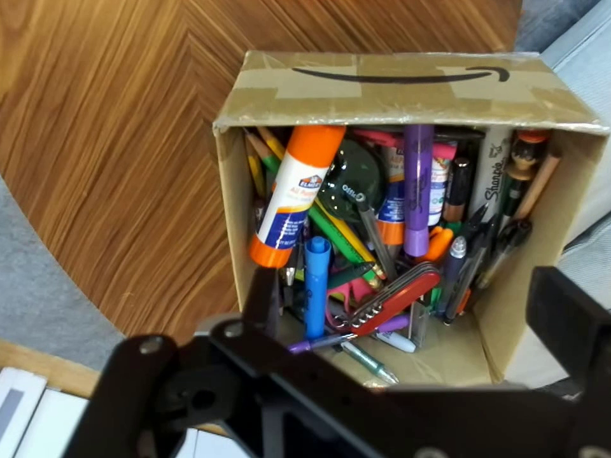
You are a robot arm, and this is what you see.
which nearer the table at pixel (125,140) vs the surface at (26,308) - the table at pixel (125,140)
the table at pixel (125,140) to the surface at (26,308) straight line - 91 centimetres
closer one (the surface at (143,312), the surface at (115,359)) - the surface at (115,359)
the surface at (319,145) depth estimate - 25 centimetres
